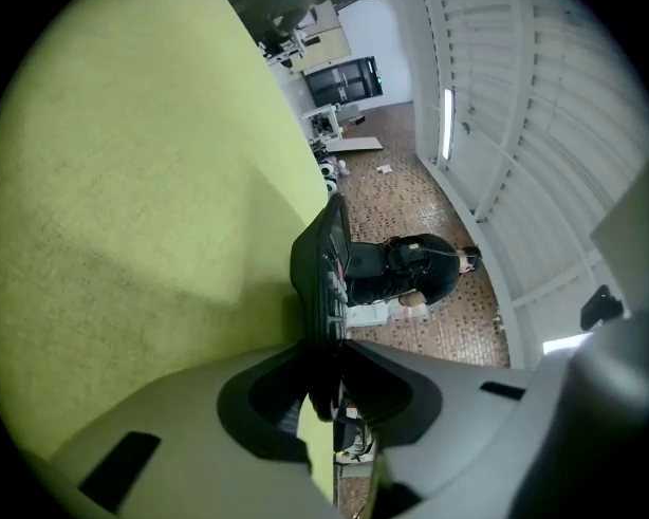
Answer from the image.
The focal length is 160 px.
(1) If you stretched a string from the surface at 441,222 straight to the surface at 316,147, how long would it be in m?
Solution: 2.65 meters.
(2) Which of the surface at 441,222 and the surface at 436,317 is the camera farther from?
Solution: The surface at 441,222.
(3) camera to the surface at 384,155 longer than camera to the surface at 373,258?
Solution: Yes.
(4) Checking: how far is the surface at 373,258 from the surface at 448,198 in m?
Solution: 2.82 meters.
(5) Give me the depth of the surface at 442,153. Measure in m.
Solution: 2.56 meters.
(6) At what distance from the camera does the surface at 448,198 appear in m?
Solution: 2.48 meters.
